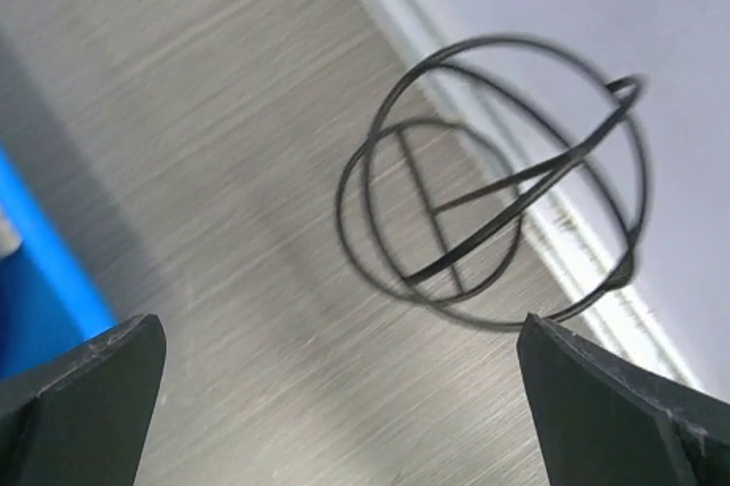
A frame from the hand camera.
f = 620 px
(1) Suppose a half-photo thumbnail must exclude the part of the blue bin at 45,325. Which half, left or right, should it show?
Solution: Right
(2) If only the right half of the picture were kept, would the part of the blue bin at 45,325 be cropped out?
Solution: Yes
